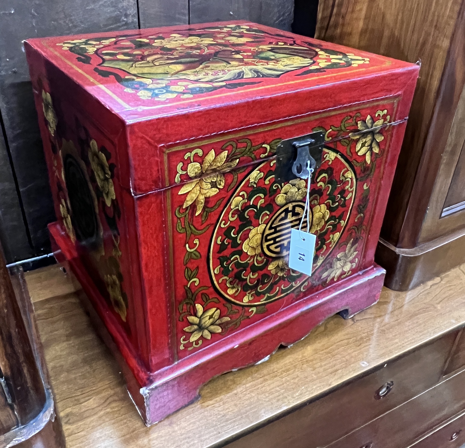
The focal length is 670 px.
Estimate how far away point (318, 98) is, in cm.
84.0
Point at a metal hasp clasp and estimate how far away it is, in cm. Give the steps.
Position in the image: (298, 156)
Edges: (274, 178), (324, 133)
Size in the image = √((324 − 274)² + (178 − 133)²) = 67 px
Physical size ≈ 8.5 cm
Distance = focal length × physical size / size in the image = 670 × 8.5 / 67 = 85.0 cm
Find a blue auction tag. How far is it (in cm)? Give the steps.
Position in the image: (302, 251)
Edges: (301, 230), (302, 273)
Size in the image = √((302 − 301)² + (273 − 230)²) = 43 px
Physical size ≈ 5.9 cm
Distance = focal length × physical size / size in the image = 670 × 5.9 / 43 = 91.9 cm
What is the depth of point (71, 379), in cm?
98.3
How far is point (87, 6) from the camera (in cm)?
105.9
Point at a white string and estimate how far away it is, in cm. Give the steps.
Position in the image: (307, 200)
Edges: (307, 231), (309, 161)
Size in the image = √((309 − 307)² + (231 − 161)²) = 70 px
Physical size ≈ 9.4 cm
Distance = focal length × physical size / size in the image = 670 × 9.4 / 70 = 90.0 cm
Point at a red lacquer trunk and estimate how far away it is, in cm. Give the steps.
Position in the image: (215, 189)
Edges: (131, 392), (279, 30)
Size in the image = √((279 − 131)² + (392 − 30)²) = 391 px
Physical size ≈ 51.9 cm
Distance = focal length × physical size / size in the image = 670 × 51.9 / 391 = 88.9 cm
